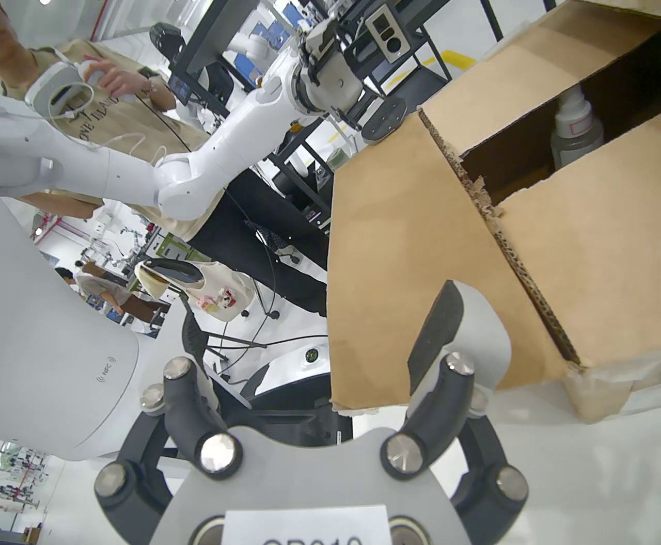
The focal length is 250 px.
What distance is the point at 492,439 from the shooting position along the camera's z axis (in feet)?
0.237

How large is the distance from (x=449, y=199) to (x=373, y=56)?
0.832 ft

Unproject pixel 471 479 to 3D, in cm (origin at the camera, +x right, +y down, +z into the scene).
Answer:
(4.2, 5.8, 6.7)

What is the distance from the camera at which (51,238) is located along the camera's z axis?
325.7cm

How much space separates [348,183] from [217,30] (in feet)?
2.209

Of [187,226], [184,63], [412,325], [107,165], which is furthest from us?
[187,226]

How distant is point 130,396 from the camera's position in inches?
12.88

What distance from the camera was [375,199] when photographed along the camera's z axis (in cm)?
23.4

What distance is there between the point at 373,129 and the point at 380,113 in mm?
25

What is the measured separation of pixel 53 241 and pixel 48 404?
455.5 centimetres

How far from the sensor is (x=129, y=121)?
2.357 feet

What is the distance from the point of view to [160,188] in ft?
1.696

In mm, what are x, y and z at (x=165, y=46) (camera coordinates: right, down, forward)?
(-807, -1186, 1190)

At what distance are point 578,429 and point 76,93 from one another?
119.1 cm

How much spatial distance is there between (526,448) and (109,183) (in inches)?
28.17

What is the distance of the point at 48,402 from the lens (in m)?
0.266

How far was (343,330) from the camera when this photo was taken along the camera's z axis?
18.2cm

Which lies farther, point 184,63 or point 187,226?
point 187,226

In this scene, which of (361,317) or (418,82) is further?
(418,82)

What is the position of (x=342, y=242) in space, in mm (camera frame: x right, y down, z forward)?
(19, -27, 232)

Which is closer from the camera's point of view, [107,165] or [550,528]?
[550,528]

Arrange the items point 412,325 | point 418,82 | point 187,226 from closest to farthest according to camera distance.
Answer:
point 412,325, point 187,226, point 418,82

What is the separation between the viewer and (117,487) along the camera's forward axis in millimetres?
56
